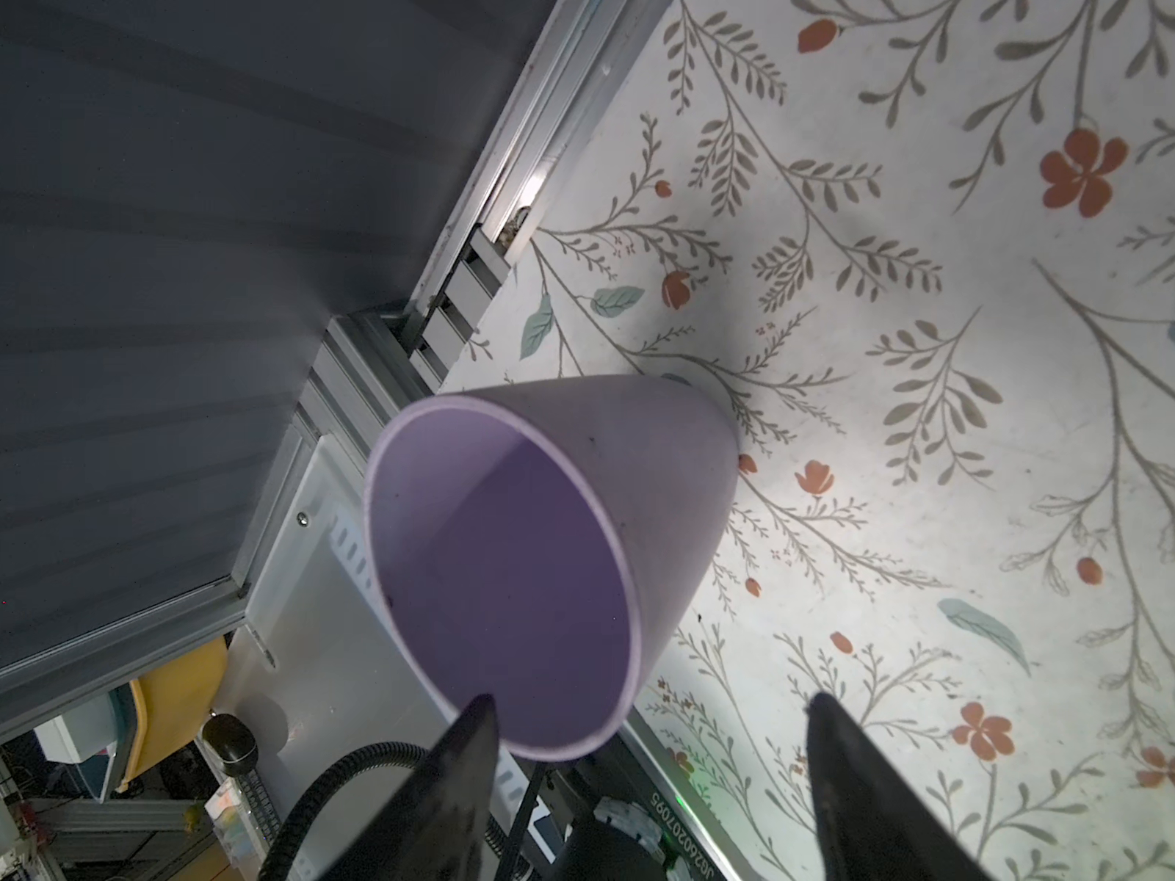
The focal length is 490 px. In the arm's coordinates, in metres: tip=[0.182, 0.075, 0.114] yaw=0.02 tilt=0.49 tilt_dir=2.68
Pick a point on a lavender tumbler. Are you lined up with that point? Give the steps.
Lavender tumbler: at (607, 515)
Where the gripper would land: (768, 515)
Error right in the image ≈ -0.007 m
Error up in the image ≈ 0.039 m
Image right, in the arm's axes = (cos(yaw), sin(yaw)) = (cos(0.02), sin(0.02)) = (1.000, 0.020)
Image up, in the arm's axes = (-sin(yaw), cos(yaw)) = (-0.020, 1.000)
Move = error right · image right + error up · image up = -0.007 · (1.000, 0.020) + 0.039 · (-0.020, 1.000) = (-0.008, 0.039) m
Goal = tip + move = (0.182, 0.075) + (-0.008, 0.039) = (0.174, 0.114) m
Length of the move = √((-0.008)² + 0.039²) = 0.040 m
Lined up (within 0.02 m)? 0.040 ≥ 0.02, so no
